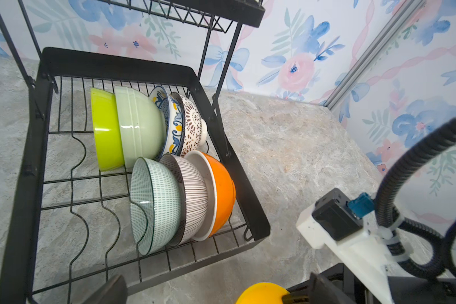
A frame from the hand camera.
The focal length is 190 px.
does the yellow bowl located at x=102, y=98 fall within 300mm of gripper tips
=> yes
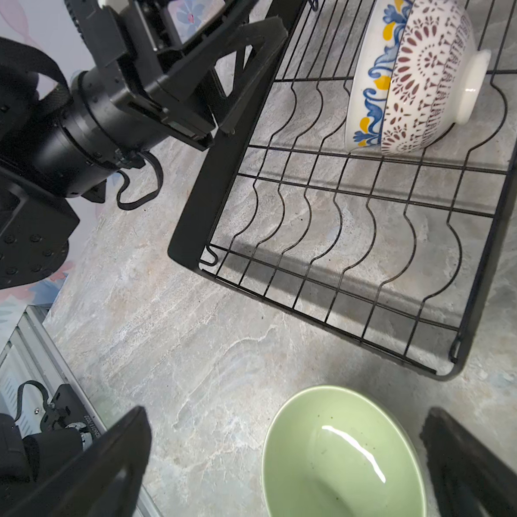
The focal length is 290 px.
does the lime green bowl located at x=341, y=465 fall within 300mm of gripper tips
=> yes
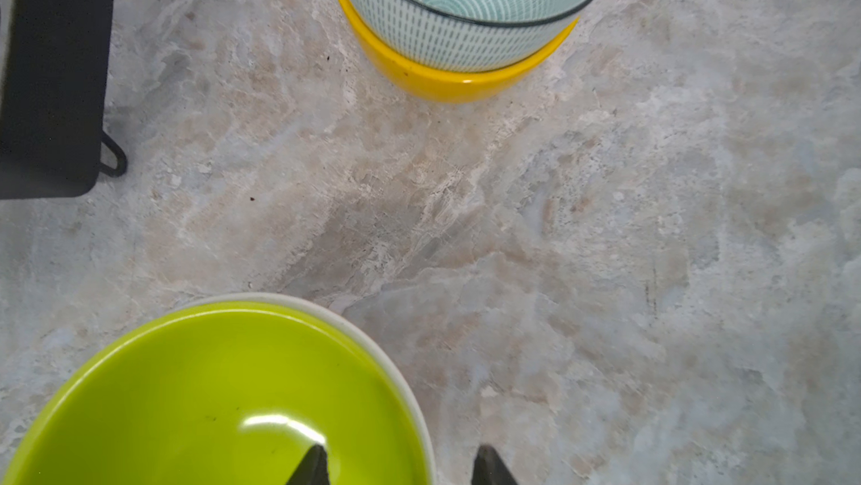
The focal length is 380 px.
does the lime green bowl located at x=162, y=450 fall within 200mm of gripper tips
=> yes
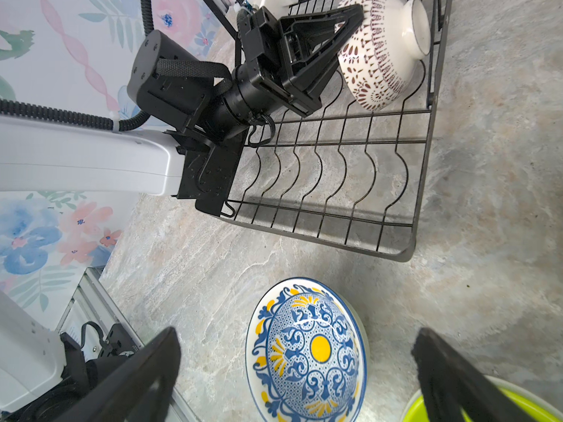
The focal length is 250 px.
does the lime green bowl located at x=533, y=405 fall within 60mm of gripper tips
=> no
